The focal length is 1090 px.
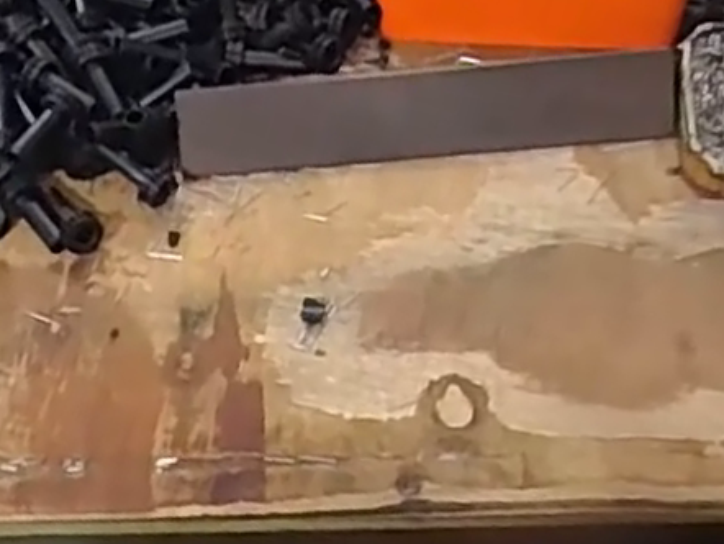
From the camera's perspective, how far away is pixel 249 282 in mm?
455

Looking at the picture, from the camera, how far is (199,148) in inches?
19.17

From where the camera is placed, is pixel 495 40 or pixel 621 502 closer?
pixel 621 502

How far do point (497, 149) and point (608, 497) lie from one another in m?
0.168

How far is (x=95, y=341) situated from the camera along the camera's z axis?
442 mm

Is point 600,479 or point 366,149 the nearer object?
point 600,479

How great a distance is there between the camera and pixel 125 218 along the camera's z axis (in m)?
0.478

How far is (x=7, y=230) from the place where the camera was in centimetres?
47.8

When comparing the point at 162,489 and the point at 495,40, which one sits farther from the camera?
the point at 495,40

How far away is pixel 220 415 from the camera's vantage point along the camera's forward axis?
420 mm

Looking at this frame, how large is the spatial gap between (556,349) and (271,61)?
0.197 m

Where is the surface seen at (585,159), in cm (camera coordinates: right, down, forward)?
(9.7, -4.9, 47.8)

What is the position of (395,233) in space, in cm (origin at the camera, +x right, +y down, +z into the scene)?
(1.4, -1.6, 46.5)

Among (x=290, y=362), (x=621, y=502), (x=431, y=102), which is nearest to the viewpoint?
(x=621, y=502)

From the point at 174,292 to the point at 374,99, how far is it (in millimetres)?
124

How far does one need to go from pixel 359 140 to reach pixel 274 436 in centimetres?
14.7

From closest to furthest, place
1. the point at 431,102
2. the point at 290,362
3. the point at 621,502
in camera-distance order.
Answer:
the point at 621,502 < the point at 290,362 < the point at 431,102

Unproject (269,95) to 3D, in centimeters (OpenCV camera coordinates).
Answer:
(-4.1, -7.9, 48.6)

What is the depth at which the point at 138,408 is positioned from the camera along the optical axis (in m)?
0.424

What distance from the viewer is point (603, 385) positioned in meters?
0.418

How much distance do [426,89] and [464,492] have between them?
0.184 m

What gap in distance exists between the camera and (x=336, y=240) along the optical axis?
466 millimetres

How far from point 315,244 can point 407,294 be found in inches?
1.85
